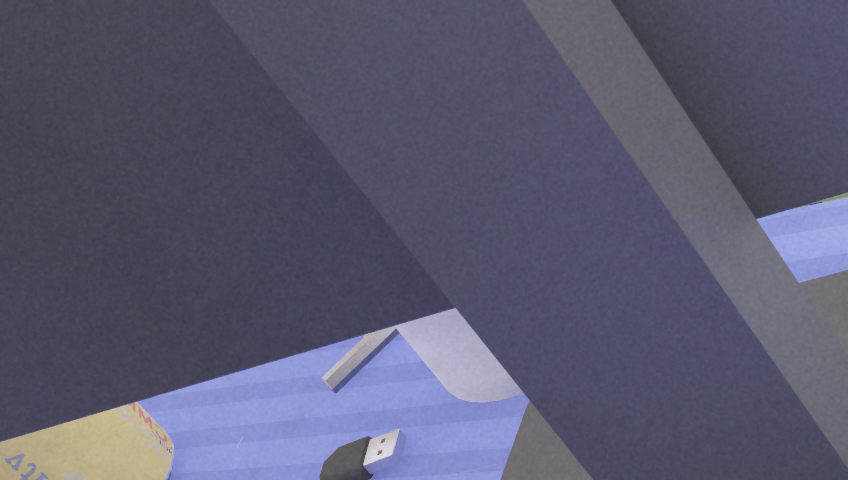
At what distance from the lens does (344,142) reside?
316 mm

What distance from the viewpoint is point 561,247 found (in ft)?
1.041

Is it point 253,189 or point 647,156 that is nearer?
point 647,156

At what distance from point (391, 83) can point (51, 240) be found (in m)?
0.137

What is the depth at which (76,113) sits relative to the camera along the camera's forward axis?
373mm

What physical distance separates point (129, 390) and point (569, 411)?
0.463 feet

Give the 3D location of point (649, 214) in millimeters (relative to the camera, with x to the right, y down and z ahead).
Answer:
(41, -5, 305)

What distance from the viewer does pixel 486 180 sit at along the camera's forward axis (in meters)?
0.312

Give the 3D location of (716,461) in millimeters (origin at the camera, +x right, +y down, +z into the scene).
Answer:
(61, 46, 345)

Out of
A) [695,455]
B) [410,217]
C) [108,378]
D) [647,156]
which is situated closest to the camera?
[647,156]

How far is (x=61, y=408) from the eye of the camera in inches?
17.89

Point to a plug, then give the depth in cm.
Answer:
[364,457], 53.2 cm

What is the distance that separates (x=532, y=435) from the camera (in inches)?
18.86

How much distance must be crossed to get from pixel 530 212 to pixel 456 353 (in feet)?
0.670

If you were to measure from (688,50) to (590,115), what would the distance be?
0.096 ft

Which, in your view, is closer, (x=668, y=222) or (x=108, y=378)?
(x=668, y=222)

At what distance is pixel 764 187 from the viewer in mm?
326

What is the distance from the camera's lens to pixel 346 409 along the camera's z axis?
1.884 ft
